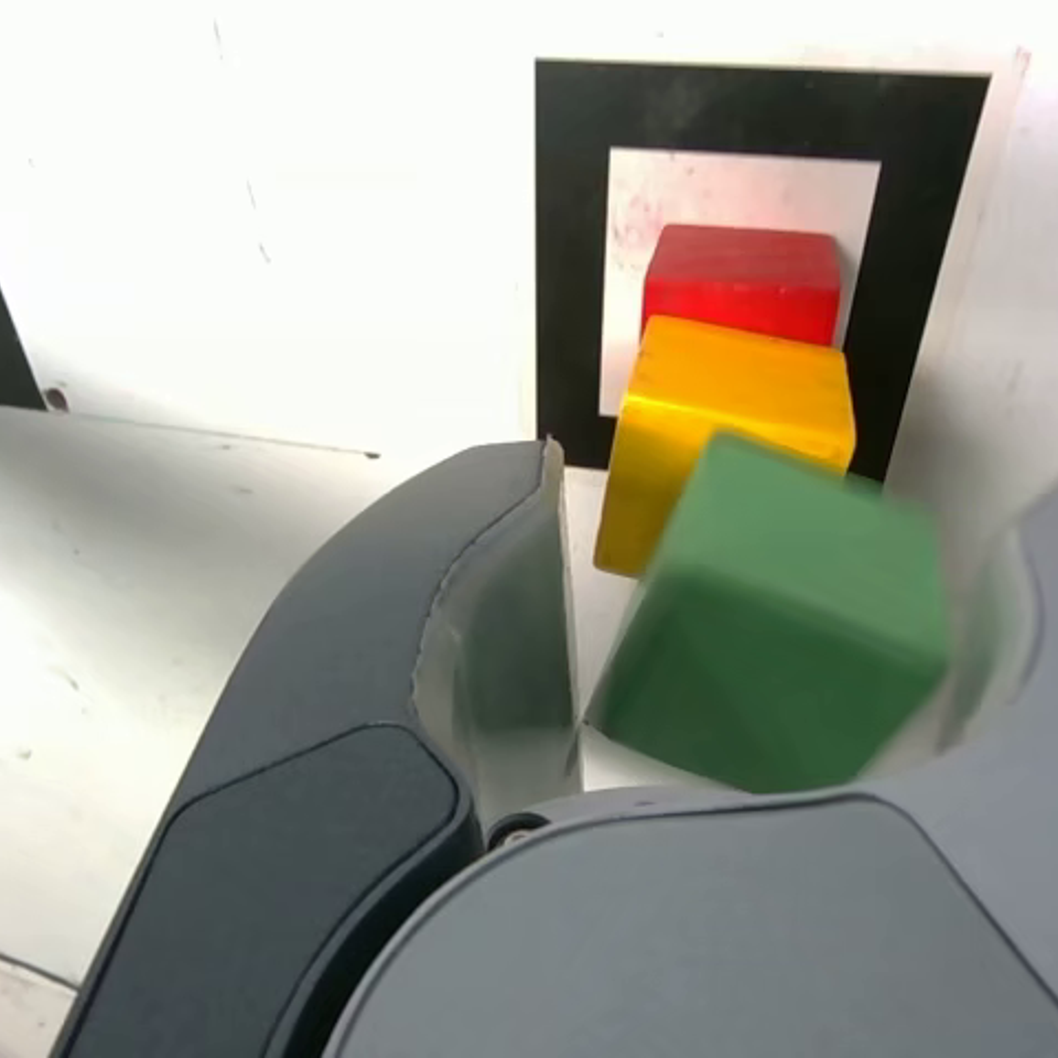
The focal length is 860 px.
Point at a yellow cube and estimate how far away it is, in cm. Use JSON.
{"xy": [717, 426], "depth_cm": 14.8}
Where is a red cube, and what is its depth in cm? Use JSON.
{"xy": [743, 289], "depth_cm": 17.4}
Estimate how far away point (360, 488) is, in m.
0.276
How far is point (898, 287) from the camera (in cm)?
20.5
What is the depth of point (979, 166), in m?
0.187
